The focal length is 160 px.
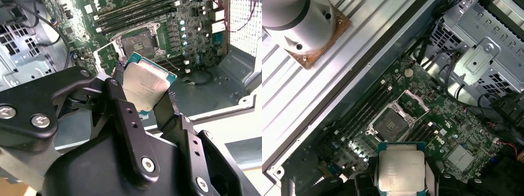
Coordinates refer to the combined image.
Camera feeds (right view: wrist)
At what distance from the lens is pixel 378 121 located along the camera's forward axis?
1.178ft

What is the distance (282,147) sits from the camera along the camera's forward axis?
0.695 ft

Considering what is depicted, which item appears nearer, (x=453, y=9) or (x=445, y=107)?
(x=453, y=9)

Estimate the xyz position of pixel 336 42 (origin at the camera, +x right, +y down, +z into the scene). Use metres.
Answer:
(-0.133, -0.139, 0.388)

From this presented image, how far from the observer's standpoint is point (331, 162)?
0.359m

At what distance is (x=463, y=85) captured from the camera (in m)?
0.366

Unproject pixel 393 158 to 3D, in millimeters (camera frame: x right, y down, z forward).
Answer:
(2, 54, 150)

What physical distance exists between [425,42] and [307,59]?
27.9cm

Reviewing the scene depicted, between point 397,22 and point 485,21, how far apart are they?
174 mm

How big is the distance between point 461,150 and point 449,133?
0.151 ft

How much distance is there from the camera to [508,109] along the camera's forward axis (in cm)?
28.4

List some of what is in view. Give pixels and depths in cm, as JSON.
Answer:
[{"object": "socket", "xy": [392, 122], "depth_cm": 35.9}, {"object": "cpu", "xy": [402, 171], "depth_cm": 14.9}, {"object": "motherboard", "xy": [454, 135], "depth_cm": 35.1}, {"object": "drive cage", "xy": [482, 61], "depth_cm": 28.1}]

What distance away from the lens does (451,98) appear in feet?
1.154

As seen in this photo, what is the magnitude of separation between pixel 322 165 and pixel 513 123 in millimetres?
380

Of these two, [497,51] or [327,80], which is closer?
[497,51]

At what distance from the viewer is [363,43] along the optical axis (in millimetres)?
389

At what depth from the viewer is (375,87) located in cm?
36.0

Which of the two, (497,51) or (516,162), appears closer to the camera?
(497,51)
